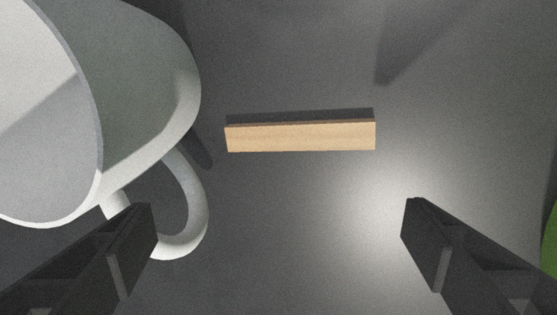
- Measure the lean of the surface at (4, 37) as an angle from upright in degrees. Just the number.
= 5
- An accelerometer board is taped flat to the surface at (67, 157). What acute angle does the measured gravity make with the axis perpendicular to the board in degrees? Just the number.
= 84
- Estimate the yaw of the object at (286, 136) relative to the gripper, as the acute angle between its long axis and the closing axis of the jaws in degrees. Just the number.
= 5
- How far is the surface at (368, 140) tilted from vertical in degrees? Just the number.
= 90
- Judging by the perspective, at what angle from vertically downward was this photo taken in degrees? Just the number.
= 25
